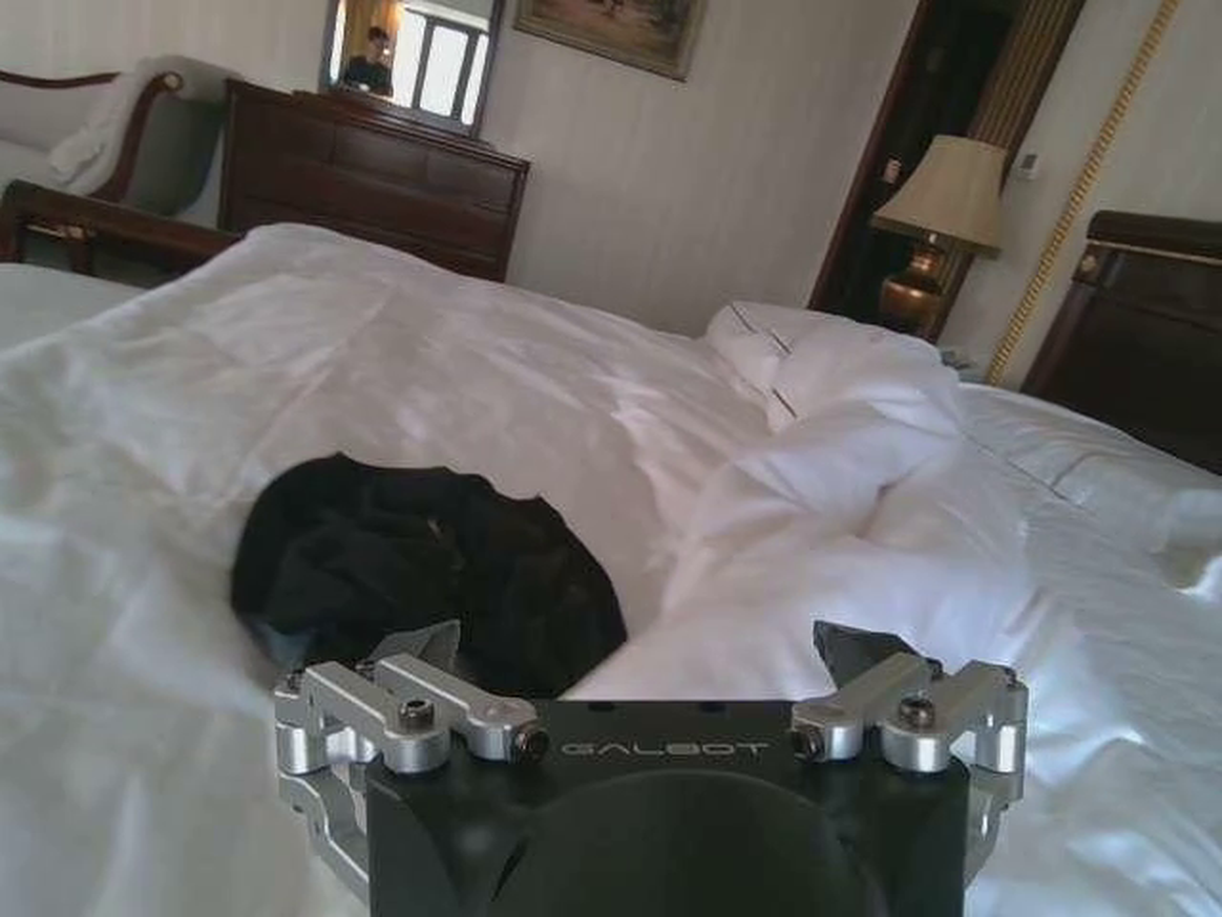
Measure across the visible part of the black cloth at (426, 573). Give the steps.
Physical size ≈ 27.2 cm
Opposite edges: (238, 545), (618, 603)
Size in pixels = sqrt((618 - 238)^2 + (603 - 545)^2) = 384 px
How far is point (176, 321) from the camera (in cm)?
92.5
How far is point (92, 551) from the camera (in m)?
0.458
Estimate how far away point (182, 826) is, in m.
0.323
